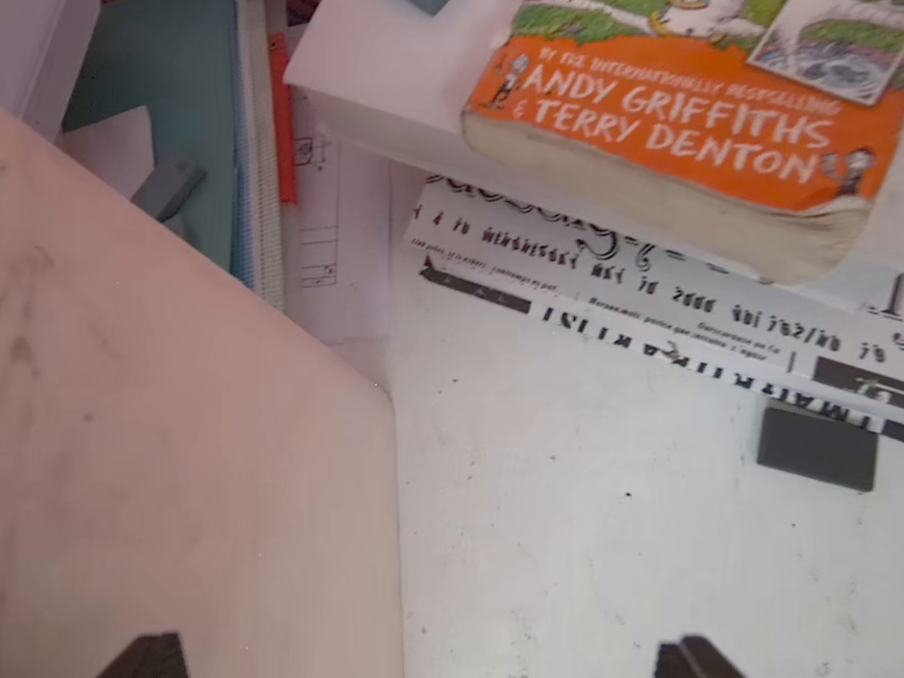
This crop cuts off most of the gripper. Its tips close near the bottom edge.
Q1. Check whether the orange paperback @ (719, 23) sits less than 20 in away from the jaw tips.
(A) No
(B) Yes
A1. (B)

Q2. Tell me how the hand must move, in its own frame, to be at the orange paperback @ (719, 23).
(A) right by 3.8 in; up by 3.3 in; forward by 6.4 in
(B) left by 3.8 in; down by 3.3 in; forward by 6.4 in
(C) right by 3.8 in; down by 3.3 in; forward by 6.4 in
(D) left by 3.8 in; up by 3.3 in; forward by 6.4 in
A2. (A)

